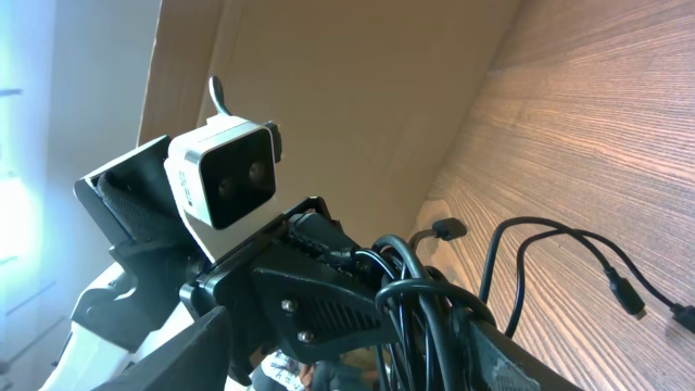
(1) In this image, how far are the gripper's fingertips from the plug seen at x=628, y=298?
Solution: 25.7 centimetres
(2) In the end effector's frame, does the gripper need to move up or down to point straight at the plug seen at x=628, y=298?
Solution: down
